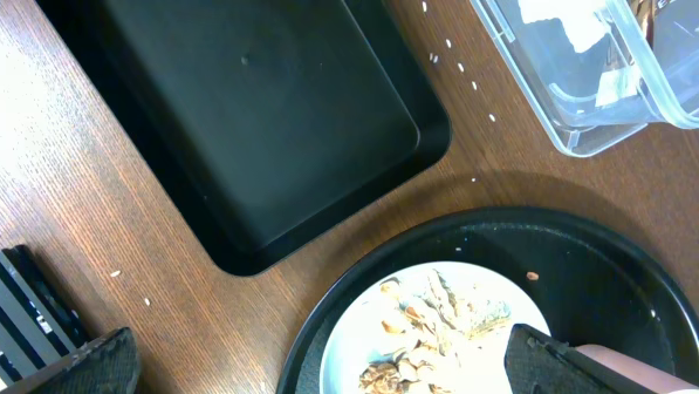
### Is the shallow black tray near column 598, row 292 left or right of the robot hand? Return JSON.
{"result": "right"}

### Could you estimate how far the shallow black tray near column 598, row 292 is from the camera? In centimetres, please. No need to be exact. Return JSON.
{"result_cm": 31}

